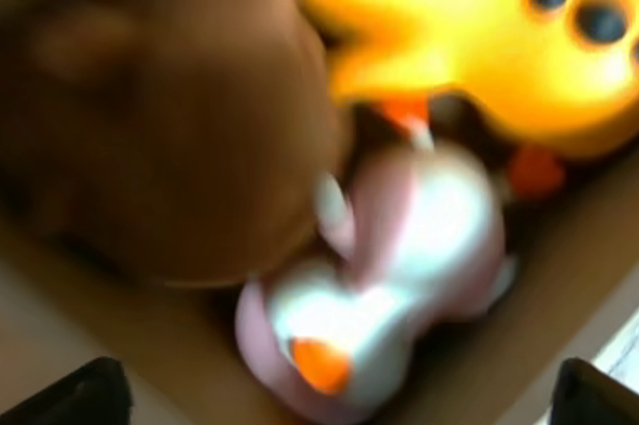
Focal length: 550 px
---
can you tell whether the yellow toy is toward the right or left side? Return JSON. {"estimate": "right"}
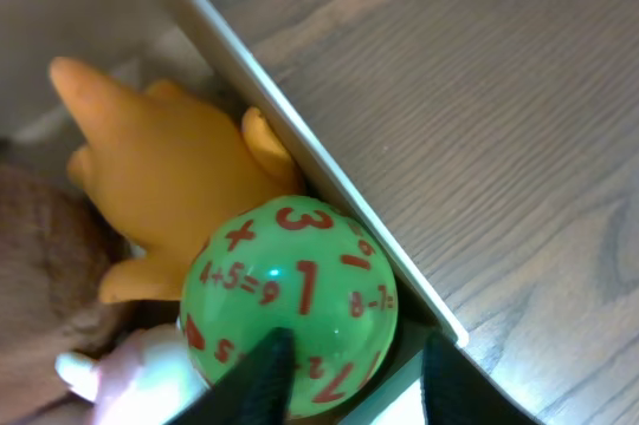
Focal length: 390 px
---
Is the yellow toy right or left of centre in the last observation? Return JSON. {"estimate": "left"}
